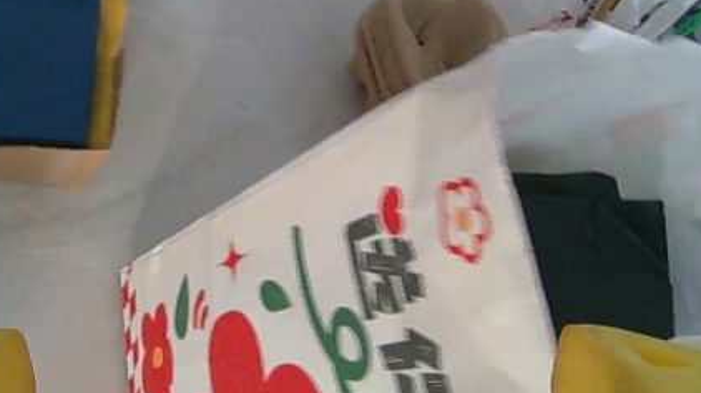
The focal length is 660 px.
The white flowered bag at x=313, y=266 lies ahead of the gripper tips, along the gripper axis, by 6.9 centimetres.
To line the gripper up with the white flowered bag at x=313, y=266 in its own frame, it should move 0.6 centimetres to the right and 3.8 centimetres down.
